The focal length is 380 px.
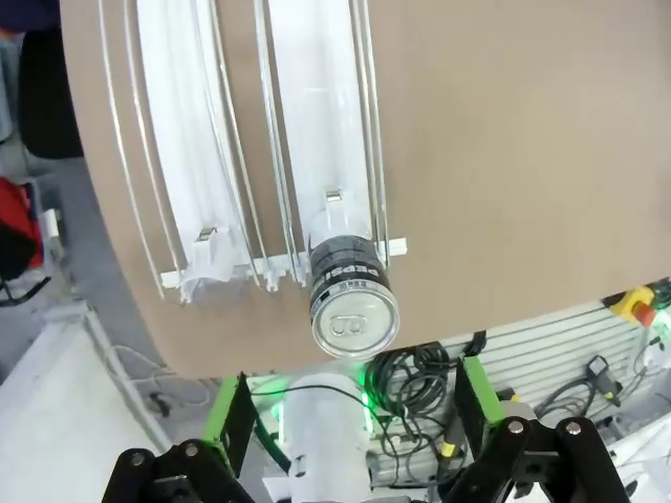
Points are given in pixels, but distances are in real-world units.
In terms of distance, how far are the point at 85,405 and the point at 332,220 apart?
1558mm

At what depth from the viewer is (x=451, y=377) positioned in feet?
2.089

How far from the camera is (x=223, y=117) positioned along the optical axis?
29.4 cm

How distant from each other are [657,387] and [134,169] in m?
1.311

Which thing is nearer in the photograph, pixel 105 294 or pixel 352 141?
pixel 352 141

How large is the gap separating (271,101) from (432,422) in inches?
24.85

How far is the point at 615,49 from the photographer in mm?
284

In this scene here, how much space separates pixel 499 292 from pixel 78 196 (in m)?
1.437

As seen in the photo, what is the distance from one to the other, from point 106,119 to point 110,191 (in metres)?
0.070

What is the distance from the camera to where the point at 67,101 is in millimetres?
669

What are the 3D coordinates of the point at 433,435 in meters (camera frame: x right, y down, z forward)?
(0.181, 0.329, 0.697)

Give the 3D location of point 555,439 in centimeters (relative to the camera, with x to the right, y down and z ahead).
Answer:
(6.2, 4.9, 9.2)

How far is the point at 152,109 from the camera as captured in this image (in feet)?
0.929

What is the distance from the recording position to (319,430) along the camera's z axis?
20.99 inches

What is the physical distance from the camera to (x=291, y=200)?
0.337m

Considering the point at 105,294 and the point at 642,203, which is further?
the point at 105,294

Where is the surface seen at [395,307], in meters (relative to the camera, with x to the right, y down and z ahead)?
(0.032, 0.022, 0.228)

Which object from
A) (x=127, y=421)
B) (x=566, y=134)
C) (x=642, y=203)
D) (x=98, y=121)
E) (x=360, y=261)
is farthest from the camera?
(x=127, y=421)

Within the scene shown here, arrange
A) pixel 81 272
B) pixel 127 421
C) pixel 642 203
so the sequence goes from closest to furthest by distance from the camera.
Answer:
1. pixel 642 203
2. pixel 81 272
3. pixel 127 421

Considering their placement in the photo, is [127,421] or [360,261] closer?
[360,261]

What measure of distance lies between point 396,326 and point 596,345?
2.225ft

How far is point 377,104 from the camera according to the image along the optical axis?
307mm

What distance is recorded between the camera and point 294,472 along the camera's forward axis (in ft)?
1.624
